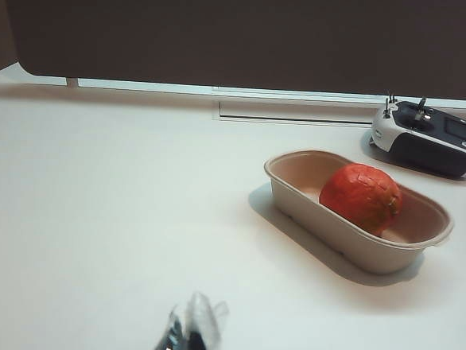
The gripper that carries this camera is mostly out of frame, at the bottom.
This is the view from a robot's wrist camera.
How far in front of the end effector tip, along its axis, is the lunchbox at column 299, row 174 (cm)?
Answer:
33.7 centimetres
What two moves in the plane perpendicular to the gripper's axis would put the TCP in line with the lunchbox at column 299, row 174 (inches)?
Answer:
4.2 inches to the right and 4.7 inches down
